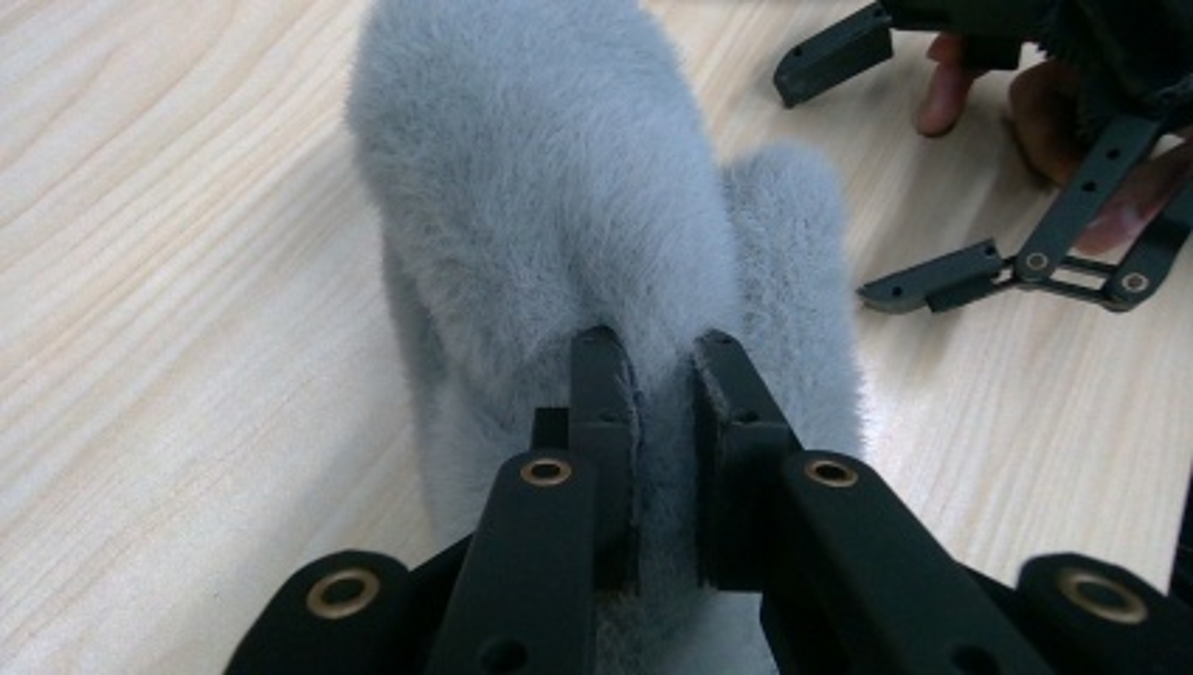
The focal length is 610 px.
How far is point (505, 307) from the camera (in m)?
0.111
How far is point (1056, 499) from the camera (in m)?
0.201
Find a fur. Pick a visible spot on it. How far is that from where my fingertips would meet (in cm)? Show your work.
Where the fingertips would meet: at (648, 378), depth ≈ 11.4 cm
Fur: at (569, 217), depth ≈ 11.5 cm
Ahead = object depth − fingertip depth = 11.5 − 11.4 = 0.1 cm
Right of the fingertips ≈ -1.5 cm
Down from the fingertips ≈ -3.0 cm
Total distance = √(ahead² + right² + down²) = √(0.1² + (-1.5)² + (-3.0)²) = 3.4 cm
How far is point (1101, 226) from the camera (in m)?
0.188
